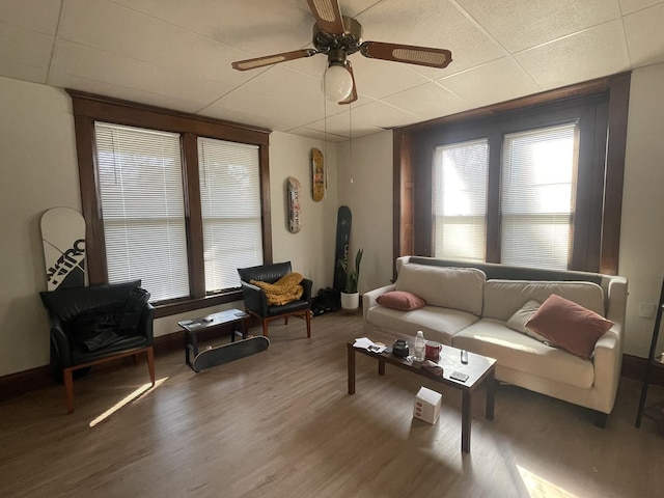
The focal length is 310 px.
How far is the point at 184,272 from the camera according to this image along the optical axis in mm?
3490

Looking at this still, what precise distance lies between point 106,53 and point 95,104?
0.94 metres

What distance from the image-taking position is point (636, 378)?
256 cm

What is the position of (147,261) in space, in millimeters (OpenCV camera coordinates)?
(-1914, 135, 3223)

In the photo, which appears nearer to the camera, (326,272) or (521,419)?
(521,419)

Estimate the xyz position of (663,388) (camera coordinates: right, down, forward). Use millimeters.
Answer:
(2576, 1085, 2410)

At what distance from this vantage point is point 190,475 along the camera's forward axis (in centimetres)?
170

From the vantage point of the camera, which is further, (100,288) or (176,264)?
(176,264)

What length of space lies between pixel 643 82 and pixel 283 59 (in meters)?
2.81

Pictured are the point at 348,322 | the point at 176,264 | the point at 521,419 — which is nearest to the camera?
the point at 521,419

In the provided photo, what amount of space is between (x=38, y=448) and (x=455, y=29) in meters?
3.61

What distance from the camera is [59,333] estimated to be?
2.17 metres

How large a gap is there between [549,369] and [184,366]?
300cm

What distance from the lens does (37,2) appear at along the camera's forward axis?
5.12 feet

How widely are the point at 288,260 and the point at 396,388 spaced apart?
239cm

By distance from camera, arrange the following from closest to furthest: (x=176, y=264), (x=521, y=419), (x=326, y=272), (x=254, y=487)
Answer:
1. (x=254, y=487)
2. (x=521, y=419)
3. (x=176, y=264)
4. (x=326, y=272)

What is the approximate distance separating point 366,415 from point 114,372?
91.7 inches

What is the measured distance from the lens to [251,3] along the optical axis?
1600 millimetres

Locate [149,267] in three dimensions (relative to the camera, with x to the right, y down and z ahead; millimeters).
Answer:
(-1901, 190, 3238)

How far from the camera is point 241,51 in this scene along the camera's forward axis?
2.06 m

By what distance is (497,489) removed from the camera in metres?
1.58

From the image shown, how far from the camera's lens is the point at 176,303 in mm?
3359

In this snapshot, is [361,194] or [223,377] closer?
[223,377]
